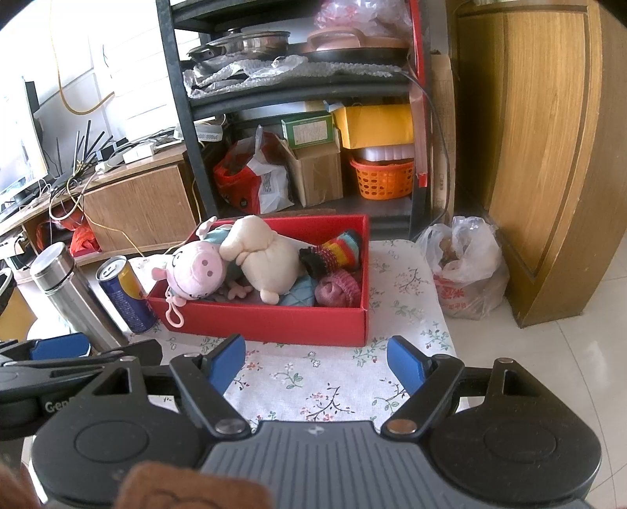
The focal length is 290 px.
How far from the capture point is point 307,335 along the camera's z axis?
33.5 cm

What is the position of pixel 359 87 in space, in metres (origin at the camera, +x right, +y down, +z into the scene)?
(0.098, -0.407, 0.547)

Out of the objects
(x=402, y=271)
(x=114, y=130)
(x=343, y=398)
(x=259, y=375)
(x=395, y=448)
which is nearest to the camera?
(x=395, y=448)

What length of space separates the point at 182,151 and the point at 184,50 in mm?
436

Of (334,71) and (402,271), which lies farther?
(334,71)

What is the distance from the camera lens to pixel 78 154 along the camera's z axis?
803 mm

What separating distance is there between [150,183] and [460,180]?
100.1 cm

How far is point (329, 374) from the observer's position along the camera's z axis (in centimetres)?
31.8

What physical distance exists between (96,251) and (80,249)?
72mm

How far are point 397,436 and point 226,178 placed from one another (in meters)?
0.77

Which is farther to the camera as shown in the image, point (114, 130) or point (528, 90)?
point (114, 130)

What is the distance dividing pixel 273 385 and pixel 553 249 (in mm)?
607

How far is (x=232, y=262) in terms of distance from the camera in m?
0.34

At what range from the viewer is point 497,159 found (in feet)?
2.14

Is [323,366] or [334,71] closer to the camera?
[323,366]

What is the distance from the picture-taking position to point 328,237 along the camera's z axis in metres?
0.46

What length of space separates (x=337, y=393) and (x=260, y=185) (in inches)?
25.42

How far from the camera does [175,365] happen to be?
0.08 meters

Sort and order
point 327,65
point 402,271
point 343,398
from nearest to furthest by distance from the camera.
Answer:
point 343,398, point 402,271, point 327,65

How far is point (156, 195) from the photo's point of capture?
70.9 centimetres

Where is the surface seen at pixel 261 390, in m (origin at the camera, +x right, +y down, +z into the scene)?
(-0.062, 0.135, 0.312)

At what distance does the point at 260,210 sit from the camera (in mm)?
826

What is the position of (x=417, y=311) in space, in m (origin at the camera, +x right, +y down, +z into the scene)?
(0.134, 0.052, 0.367)
